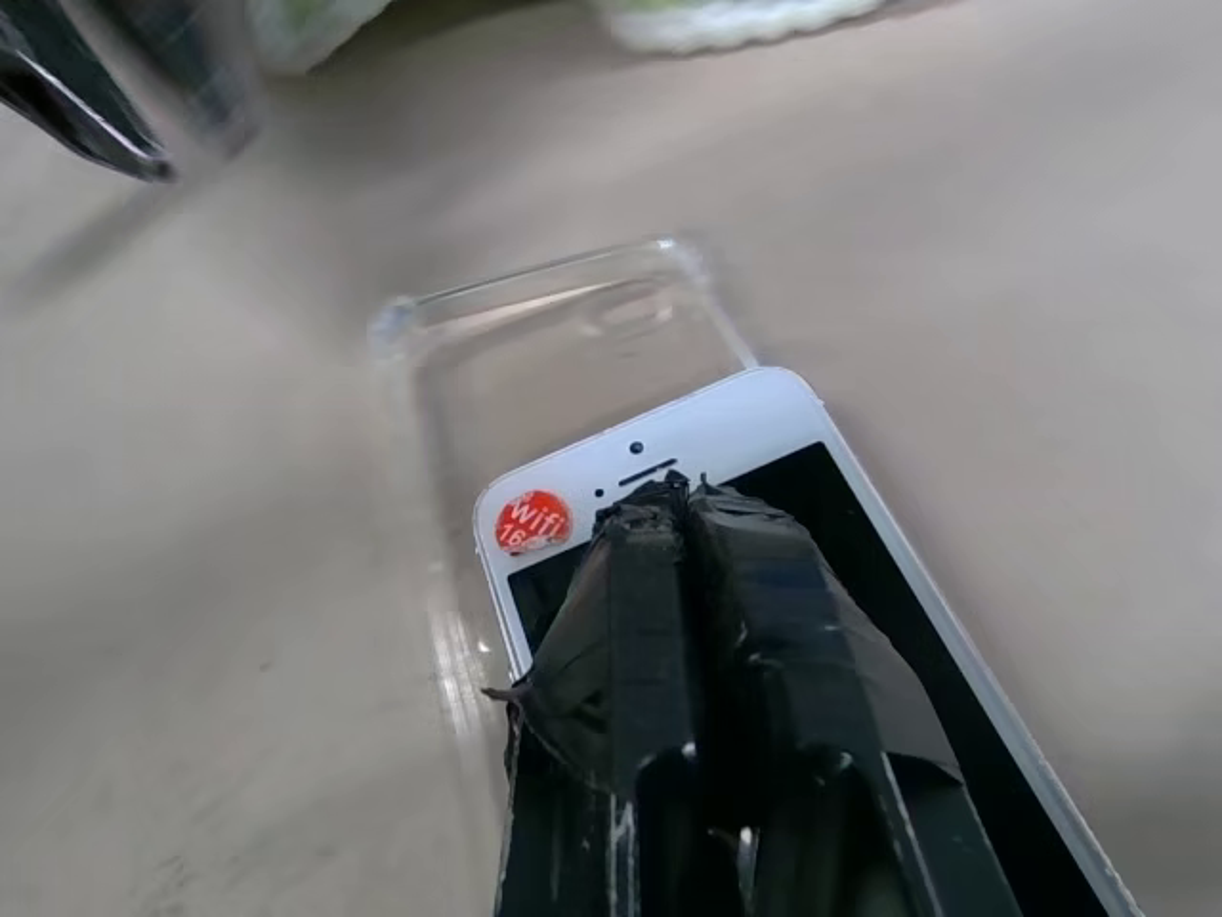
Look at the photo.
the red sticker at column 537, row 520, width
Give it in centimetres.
Roughly 1.2 centimetres.
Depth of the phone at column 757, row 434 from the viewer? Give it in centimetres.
It's 12.2 centimetres away.
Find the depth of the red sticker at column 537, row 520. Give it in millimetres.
Close to 121 millimetres.
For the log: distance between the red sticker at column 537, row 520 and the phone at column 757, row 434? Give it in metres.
roughly 0.038 metres
